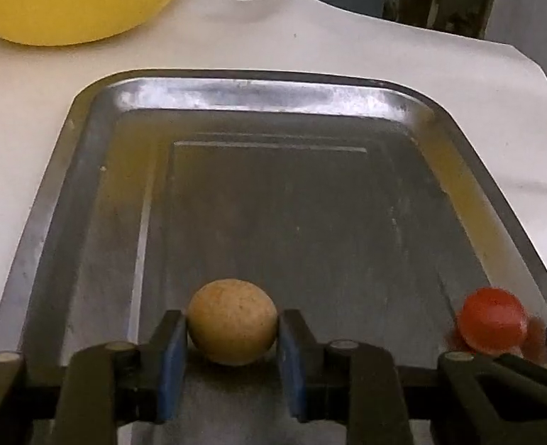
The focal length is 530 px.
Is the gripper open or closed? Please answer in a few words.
Closed around an object
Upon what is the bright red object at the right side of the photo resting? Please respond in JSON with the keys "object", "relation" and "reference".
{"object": "red object", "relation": "on", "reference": "metal tray"}
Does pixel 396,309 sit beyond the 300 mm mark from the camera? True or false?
False
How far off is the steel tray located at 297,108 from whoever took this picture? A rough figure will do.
287 mm
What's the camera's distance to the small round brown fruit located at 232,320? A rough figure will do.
143 mm
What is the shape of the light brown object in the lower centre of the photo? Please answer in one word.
Round
